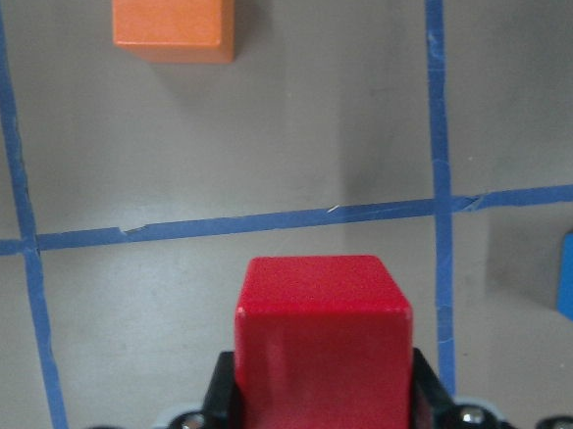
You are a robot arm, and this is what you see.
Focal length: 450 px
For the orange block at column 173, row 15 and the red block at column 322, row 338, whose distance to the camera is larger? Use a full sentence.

Between the red block at column 322, row 338 and the orange block at column 173, row 15, the one that lies farther from the camera is the orange block.

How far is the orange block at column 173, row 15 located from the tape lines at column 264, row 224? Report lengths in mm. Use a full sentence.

A string stretched from the orange block at column 173, row 15 to the tape lines at column 264, row 224 would measure 123 mm.

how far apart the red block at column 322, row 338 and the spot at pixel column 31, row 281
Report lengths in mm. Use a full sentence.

The distance separating the red block at column 322, row 338 and the spot at pixel column 31, row 281 is roughly 222 mm.

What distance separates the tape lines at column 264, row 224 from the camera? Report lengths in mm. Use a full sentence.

The distance between the lens and the tape lines at column 264, row 224 is 269 mm.

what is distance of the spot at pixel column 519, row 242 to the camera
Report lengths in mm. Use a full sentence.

The photo places the spot at pixel column 519, row 242 at a depth of 269 mm.

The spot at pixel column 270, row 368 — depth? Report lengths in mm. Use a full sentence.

The photo places the spot at pixel column 270, row 368 at a depth of 129 mm.

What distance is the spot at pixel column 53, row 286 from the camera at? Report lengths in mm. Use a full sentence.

Looking through the camera, the spot at pixel column 53, row 286 is about 276 mm away.

